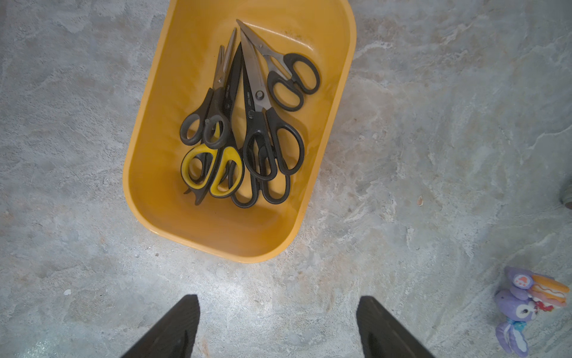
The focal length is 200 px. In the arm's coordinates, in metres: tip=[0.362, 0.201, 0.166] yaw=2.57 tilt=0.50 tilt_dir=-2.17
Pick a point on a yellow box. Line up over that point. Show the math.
Yellow box: pixel (307, 27)
Going straight down, the gripper lands at: (277, 252)
Gap right in the picture ~ 0.034 m
Gap up in the picture ~ 0.229 m
Picture right, in the arm's axes = (cos(yaw), sin(yaw)) = (cos(2.57), sin(2.57)) = (-0.841, 0.541)
Picture up, in the arm's axes = (-sin(yaw), cos(yaw)) = (-0.541, -0.841)
Move = gap right * picture right + gap up * picture up = 0.034 * (-0.841, 0.541) + 0.229 * (-0.541, -0.841) = (-0.152, -0.174) m
Goal = tip + move = (0.362, 0.201) + (-0.152, -0.174) = (0.210, 0.027) m
Distance to move = sqrt((-0.152)**2 + (-0.174)**2) = 0.231 m
Lined up before moving (within 0.02 m)? 0.231 >= 0.02, so no
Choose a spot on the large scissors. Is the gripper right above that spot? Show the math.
Large scissors: pixel (287, 60)
Going straight down, the gripper lands at: (277, 252)
Gap right in the picture ~ 0.011 m
Gap up in the picture ~ 0.199 m
Picture right, in the arm's axes = (cos(yaw), sin(yaw)) = (cos(2.57), sin(2.57)) = (-0.841, 0.541)
Picture up, in the arm's axes = (-sin(yaw), cos(yaw)) = (-0.541, -0.841)
Move = gap right * picture right + gap up * picture up = 0.011 * (-0.841, 0.541) + 0.199 * (-0.541, -0.841) = (-0.117, -0.161) m
Goal = tip + move = (0.362, 0.201) + (-0.117, -0.161) = (0.245, 0.040) m
Distance to move = sqrt((-0.117)**2 + (-0.161)**2) = 0.199 m
Lined up (within 0.02 m)? 0.199 >= 0.02, so no
